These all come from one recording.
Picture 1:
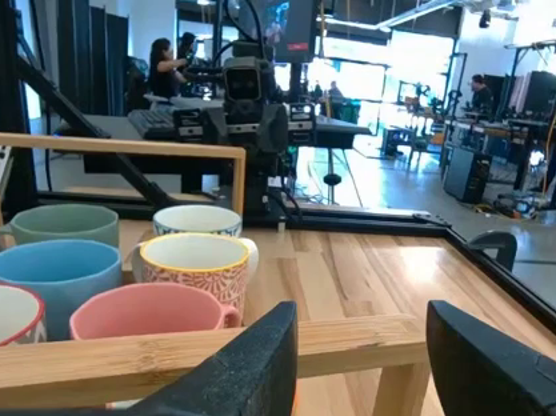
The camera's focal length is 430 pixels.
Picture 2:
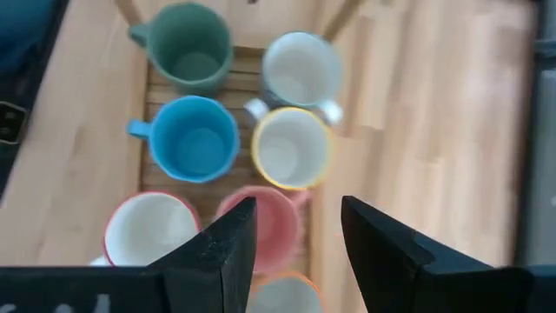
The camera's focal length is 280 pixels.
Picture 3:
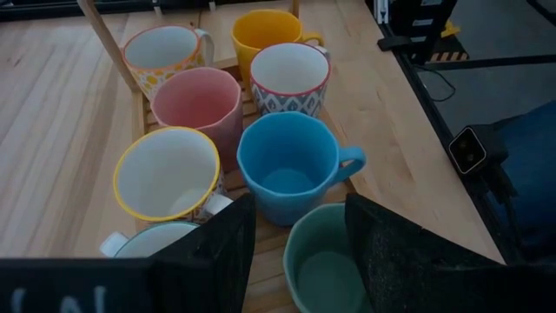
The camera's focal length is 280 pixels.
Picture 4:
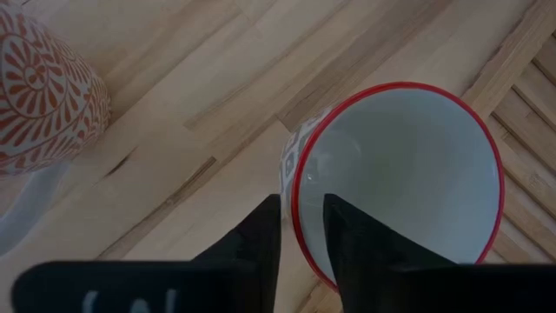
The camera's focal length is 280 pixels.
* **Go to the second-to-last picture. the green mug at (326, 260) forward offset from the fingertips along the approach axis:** 5 inches
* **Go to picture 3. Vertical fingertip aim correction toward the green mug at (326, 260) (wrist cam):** down
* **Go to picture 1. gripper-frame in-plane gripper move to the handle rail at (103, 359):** 3 inches to the left and 1 inch down
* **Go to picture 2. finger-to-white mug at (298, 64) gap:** 10 inches
